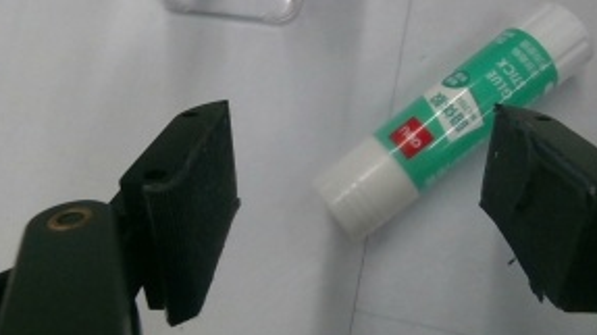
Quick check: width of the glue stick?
Approximately 2.3 centimetres.
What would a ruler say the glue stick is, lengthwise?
Approximately 9.5 centimetres.
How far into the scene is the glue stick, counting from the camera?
Approximately 13.8 centimetres.
